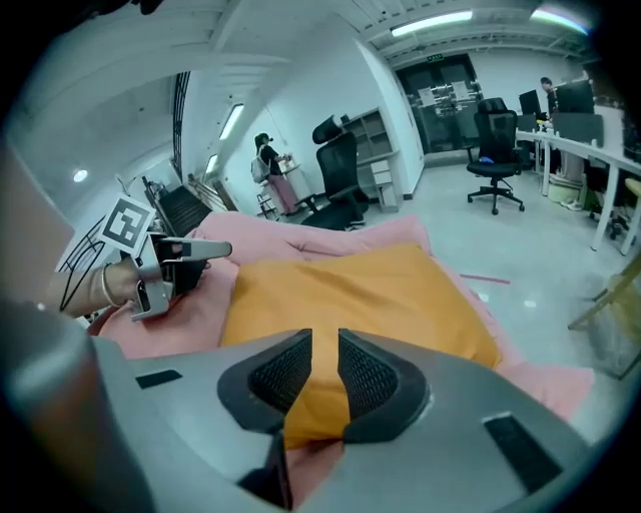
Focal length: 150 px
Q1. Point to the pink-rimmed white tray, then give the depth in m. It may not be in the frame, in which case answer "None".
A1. None

